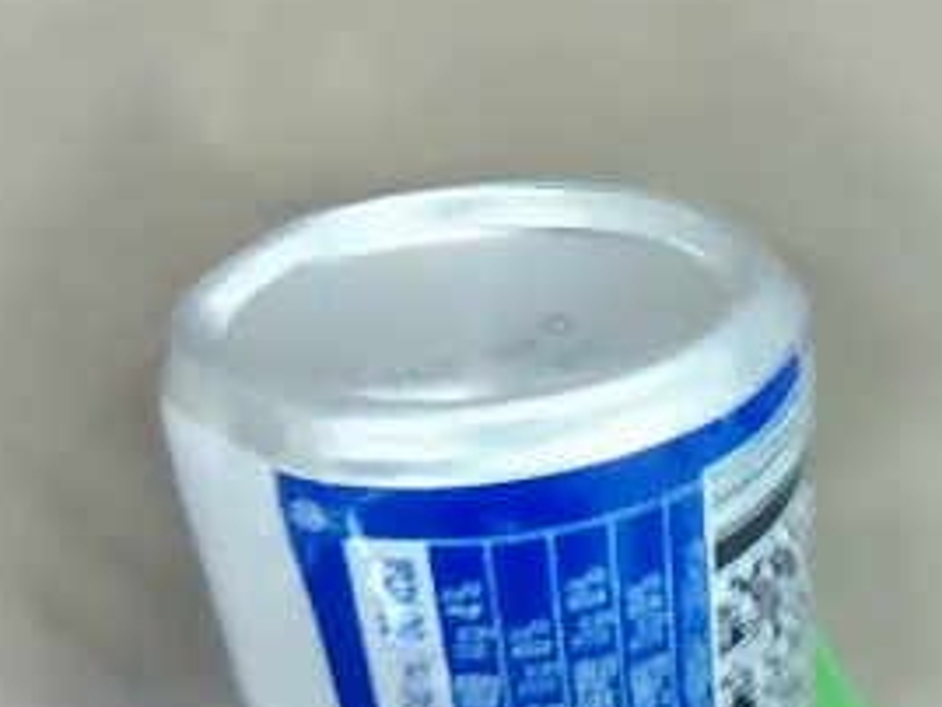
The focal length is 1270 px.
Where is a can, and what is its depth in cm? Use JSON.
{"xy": [488, 425], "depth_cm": 8.3}
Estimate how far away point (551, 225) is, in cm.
11.3
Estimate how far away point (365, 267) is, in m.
0.107
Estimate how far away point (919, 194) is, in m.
0.140
